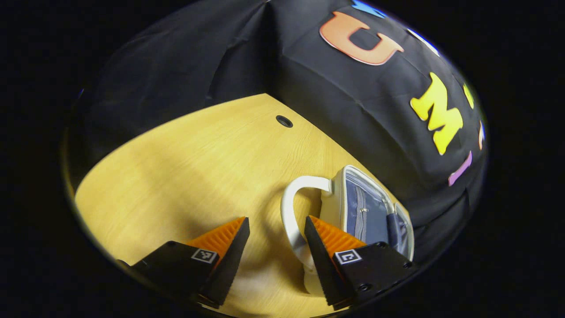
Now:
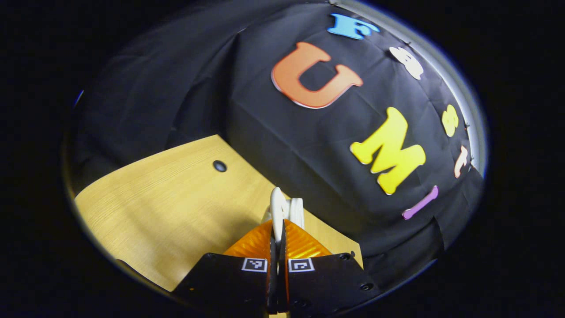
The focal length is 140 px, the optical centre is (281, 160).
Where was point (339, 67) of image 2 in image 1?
[380, 35]
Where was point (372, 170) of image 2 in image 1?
[429, 127]
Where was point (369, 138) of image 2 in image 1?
[423, 96]
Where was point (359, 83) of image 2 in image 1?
[401, 49]
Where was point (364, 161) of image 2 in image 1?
[422, 117]
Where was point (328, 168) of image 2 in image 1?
[392, 124]
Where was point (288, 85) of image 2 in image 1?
[341, 43]
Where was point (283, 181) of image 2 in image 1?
[347, 136]
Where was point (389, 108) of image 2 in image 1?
[431, 73]
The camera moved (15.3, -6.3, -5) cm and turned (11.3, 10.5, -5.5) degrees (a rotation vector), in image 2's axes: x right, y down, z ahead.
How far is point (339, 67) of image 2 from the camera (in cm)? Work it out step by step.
Match in image 1: (380, 35)
Lens distortion: too large to triangulate
Depth by eye ~ 36.5 cm
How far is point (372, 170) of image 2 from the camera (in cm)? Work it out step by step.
Match in image 1: (429, 127)
Lens distortion: too large to triangulate
Depth by eye ~ 46.5 cm
